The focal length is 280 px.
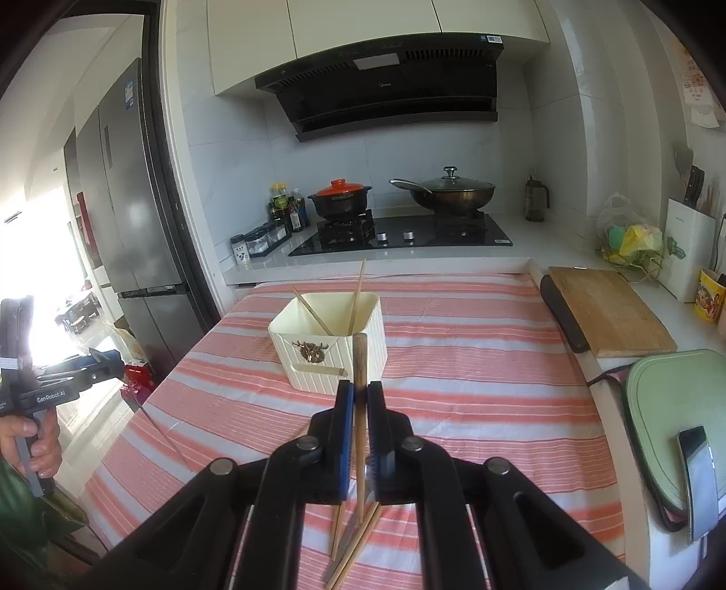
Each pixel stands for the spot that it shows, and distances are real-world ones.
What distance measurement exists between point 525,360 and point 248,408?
49.5 centimetres

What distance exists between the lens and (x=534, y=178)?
91.9 centimetres

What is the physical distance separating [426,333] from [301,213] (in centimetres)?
99.5

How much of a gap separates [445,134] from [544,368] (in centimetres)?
107.1

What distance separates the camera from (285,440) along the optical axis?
37.7cm

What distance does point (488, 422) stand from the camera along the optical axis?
343mm

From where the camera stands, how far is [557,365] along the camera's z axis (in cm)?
39.6

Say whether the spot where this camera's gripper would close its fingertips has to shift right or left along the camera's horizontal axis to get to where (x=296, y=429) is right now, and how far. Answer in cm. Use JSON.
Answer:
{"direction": "left", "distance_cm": 9.5}

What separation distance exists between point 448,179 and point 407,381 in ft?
2.524

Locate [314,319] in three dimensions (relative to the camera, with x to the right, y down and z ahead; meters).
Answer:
(-0.080, 0.011, 0.499)

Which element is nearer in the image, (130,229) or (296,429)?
(296,429)

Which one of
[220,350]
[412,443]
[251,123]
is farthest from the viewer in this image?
[251,123]

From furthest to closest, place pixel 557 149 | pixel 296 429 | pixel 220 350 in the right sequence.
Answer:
pixel 557 149 > pixel 220 350 > pixel 296 429

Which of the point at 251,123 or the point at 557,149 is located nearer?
the point at 557,149

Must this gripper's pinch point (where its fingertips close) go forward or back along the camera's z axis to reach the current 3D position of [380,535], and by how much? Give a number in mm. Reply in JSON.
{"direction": "forward", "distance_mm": 112}

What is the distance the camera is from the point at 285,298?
0.792 metres

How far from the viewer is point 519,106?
0.816 m

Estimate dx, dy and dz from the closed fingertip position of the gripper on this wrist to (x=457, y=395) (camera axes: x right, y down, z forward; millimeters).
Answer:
(151, 90, 268)

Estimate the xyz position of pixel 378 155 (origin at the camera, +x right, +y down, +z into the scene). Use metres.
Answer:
(0.090, -0.724, 1.128)

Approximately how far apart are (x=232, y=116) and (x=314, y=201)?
56.8 centimetres

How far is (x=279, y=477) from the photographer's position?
0.061 meters

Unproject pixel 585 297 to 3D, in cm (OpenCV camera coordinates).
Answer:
(45.3, -3.3, 42.0)

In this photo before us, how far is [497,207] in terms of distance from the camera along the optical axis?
1104 mm

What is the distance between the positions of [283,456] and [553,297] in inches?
24.36

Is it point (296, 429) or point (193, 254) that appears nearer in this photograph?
point (296, 429)

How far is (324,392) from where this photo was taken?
1.476 feet

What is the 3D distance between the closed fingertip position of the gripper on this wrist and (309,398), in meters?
0.346
